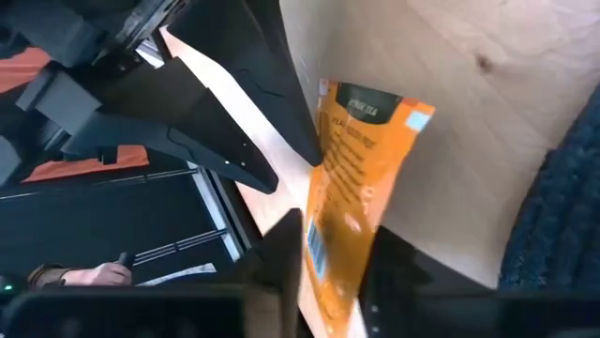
The surface at column 182, row 180 appears at a camera distance of 2.2 m.
Between the surface at column 135, row 184 and the surface at column 544, row 95, the one more in the foreground is the surface at column 544, row 95.
The depth of the surface at column 193, row 209 is 2.0 m.
Of the surface at column 196, row 251 and the surface at column 529, row 231, the more distant from the viewpoint is the surface at column 196, row 251.
The 3D distance between the surface at column 196, row 251 and the surface at column 135, row 184 comes to 0.6 m.
